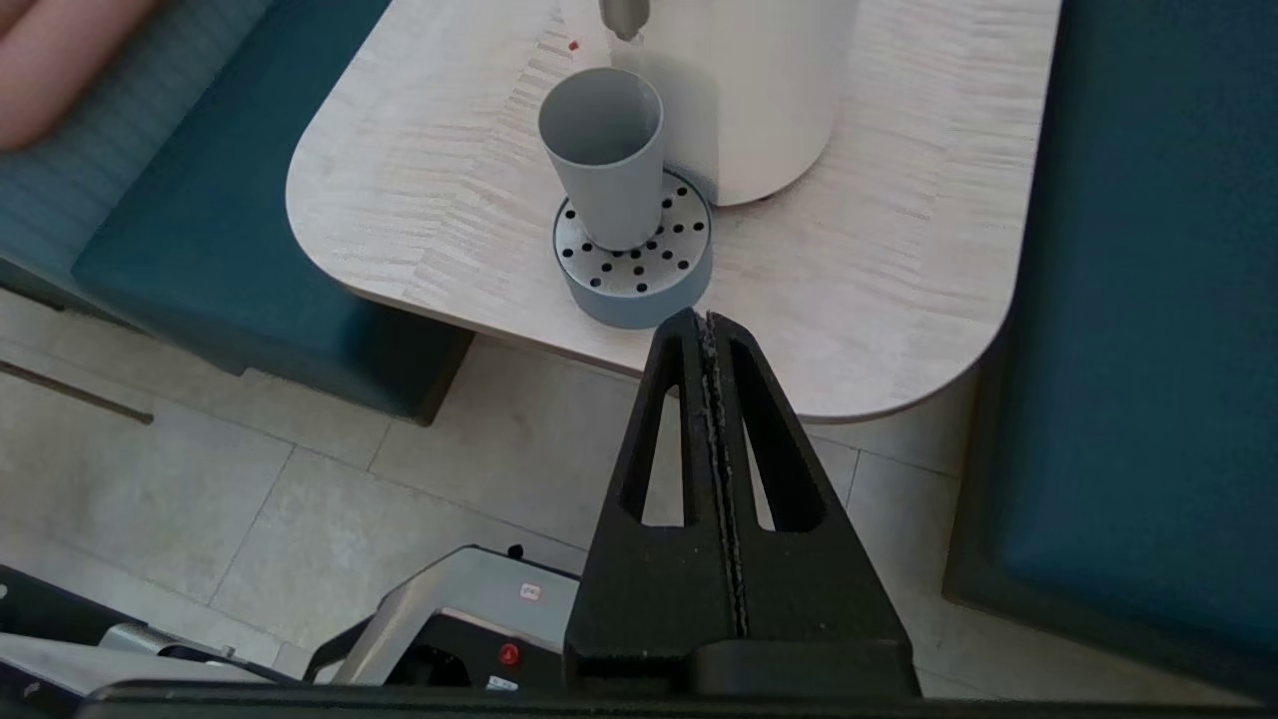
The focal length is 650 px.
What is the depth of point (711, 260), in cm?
48.7
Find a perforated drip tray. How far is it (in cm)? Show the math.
Location: (632, 286)
Opposite edges: (564, 276), (710, 234)
Size in the image = √((710 − 564)² + (276 − 234)²) = 152 px
True size ≈ 10.9 cm
Distance = focal length × true size ÷ size in the image = 650 × 10.9 ÷ 152 = 46.6 cm
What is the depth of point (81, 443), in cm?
146.2
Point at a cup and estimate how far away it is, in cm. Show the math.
Location: (601, 121)
Opposite edges: (601, 67), (601, 248)
Size in the image = 248 − 67 = 181 px
True size ≈ 12.0 cm
Distance = focal length × true size ÷ size in the image = 650 × 12.0 ÷ 181 = 43.1 cm
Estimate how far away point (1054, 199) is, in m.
0.831
